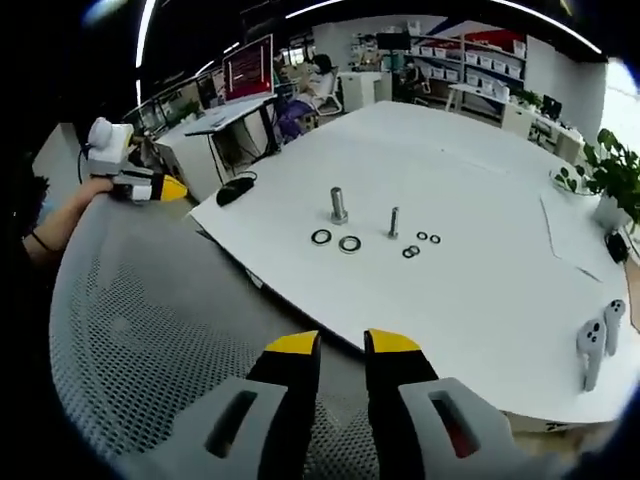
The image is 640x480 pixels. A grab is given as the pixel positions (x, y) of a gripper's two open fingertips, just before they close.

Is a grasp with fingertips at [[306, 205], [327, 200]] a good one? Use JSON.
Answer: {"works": false, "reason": "misses"}

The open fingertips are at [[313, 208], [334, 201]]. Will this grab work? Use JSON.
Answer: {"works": false, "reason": "finger_hits_object"}

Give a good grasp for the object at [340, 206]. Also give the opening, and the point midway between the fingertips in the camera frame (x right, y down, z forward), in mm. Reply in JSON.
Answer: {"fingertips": [[327, 207], [348, 201]], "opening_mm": 39, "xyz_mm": [8, -59, 361]}

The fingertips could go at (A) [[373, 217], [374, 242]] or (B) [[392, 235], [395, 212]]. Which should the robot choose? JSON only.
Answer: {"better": "B", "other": "misses"}

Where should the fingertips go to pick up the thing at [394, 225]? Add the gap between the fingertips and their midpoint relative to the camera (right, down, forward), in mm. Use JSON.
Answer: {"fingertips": [[378, 223], [409, 225]], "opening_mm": 50, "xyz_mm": [97, -22, 326]}

